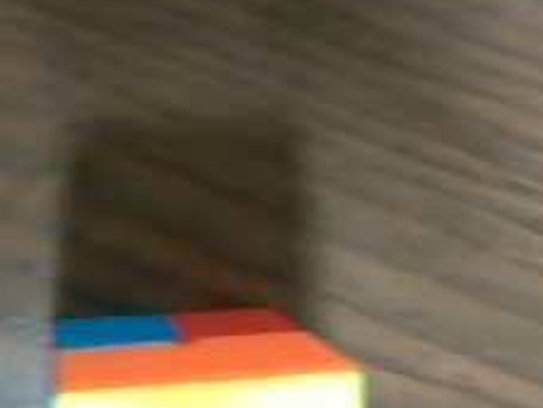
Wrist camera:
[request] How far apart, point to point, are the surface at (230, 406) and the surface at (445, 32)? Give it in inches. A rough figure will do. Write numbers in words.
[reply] four inches
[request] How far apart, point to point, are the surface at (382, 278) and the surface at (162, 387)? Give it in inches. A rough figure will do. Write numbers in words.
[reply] three inches
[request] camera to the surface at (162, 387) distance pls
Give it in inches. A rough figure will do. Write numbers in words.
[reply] five inches
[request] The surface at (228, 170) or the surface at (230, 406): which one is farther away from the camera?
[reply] the surface at (228, 170)
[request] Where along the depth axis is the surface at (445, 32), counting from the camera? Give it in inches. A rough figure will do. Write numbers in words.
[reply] seven inches
